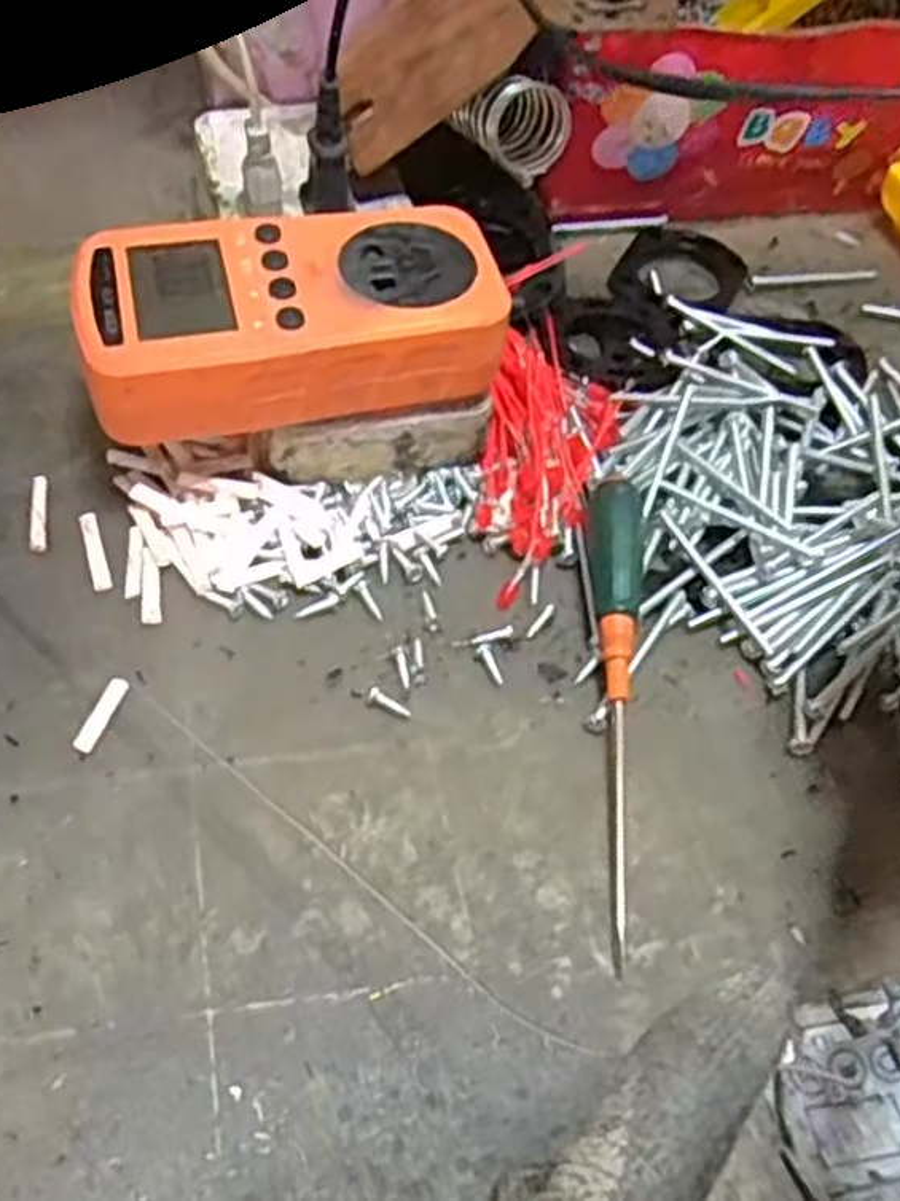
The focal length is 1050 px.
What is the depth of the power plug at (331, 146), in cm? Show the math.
Edges: (325, 79), (340, 212)
Actual span ≈ 4.8 cm
Apparent span = √((340 - 325)² + (212 - 79)²) = 134 px
Depth = focal length × actual span / apparent span = 1050 × 4.8 / 134 = 37.6 cm
